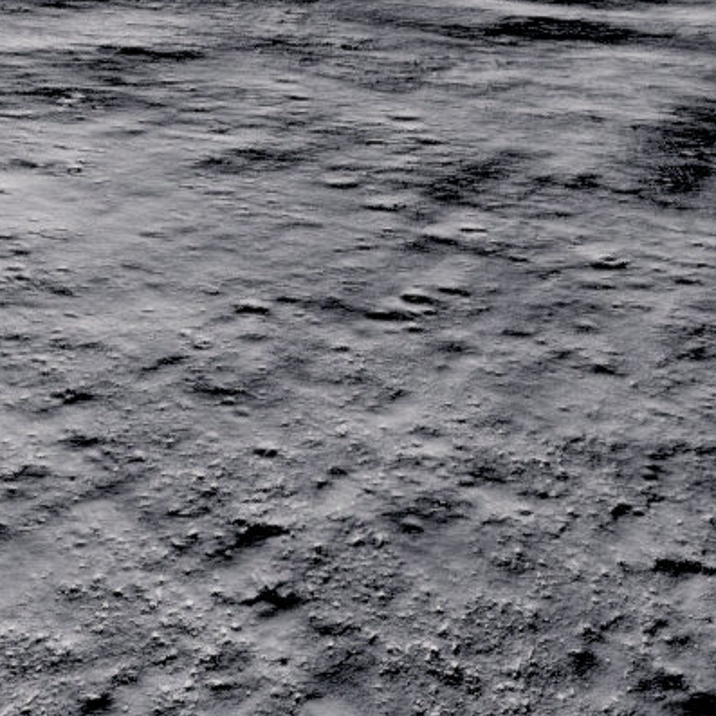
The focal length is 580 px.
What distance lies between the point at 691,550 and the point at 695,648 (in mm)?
1648

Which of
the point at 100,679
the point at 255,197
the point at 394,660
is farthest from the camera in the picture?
the point at 255,197

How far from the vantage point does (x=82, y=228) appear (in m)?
15.0

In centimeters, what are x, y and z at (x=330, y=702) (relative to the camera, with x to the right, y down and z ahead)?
(-33, 392, 672)

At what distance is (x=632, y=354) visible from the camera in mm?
13170

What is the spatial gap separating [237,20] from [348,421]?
4024cm

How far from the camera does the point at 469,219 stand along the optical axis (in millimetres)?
17974

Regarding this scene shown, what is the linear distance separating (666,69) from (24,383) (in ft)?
131

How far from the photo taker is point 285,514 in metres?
8.58

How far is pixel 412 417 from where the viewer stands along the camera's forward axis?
35.2 ft

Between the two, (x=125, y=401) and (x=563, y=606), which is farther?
(x=125, y=401)

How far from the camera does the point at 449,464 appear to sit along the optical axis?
32.5 ft

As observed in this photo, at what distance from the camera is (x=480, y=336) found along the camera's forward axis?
1310 centimetres

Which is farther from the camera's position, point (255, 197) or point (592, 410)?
point (255, 197)

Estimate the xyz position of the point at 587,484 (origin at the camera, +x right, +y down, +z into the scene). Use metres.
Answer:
(3.80, 2.09, 10.00)

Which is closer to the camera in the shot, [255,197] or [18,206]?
[18,206]

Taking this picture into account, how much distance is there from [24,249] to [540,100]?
82.5 ft

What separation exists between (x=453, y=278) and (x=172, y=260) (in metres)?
7.19

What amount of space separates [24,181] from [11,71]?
15259 mm

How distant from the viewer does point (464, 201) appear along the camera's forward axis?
751 inches

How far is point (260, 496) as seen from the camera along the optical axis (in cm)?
877

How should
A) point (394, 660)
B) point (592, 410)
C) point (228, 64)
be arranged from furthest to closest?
point (228, 64) > point (592, 410) > point (394, 660)

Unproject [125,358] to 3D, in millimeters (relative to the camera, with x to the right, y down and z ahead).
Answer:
(-4495, -12, 10844)
